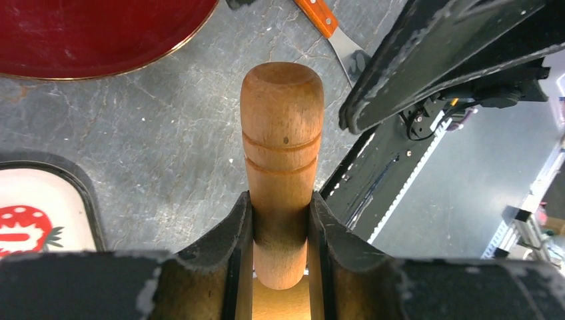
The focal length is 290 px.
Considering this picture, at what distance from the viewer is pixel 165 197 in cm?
29.3

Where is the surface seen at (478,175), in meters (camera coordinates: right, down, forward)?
(0.384, 0.028, 0.575)

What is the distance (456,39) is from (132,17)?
26.7cm

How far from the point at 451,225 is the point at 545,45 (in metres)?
0.566

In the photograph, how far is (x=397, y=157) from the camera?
0.444 meters

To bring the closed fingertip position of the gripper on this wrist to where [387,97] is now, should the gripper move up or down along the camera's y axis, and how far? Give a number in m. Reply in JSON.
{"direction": "up", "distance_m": 0.035}

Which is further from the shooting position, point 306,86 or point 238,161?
point 238,161

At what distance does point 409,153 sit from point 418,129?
1.54 inches

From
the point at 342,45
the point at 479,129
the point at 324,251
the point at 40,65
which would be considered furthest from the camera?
the point at 479,129

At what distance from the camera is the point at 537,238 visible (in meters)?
0.682

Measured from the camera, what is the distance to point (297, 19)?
1.070 ft

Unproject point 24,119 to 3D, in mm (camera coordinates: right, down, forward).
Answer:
(-210, -34, 229)

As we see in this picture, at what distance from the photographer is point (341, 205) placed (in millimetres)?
413

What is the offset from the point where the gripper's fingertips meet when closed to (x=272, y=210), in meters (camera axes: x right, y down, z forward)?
(-0.004, 0.001, -0.035)

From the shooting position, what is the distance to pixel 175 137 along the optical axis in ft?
0.942

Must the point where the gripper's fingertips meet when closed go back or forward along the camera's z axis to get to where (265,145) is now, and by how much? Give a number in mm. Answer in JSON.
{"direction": "back", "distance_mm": 55}

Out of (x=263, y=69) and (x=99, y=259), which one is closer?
(x=99, y=259)

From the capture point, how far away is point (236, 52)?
300 millimetres

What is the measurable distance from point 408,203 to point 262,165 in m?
0.443

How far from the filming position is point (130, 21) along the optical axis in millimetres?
248

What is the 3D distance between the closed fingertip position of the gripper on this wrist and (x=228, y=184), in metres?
0.186

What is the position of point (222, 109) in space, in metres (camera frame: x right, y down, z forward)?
(-0.068, -0.055, 0.305)

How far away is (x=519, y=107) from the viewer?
601mm

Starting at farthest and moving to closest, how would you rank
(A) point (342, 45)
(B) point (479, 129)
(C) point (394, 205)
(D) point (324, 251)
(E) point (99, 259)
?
(B) point (479, 129), (C) point (394, 205), (A) point (342, 45), (D) point (324, 251), (E) point (99, 259)

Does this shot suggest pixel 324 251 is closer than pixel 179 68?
Yes

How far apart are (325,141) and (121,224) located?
24.9cm

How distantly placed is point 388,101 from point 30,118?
28.1 cm
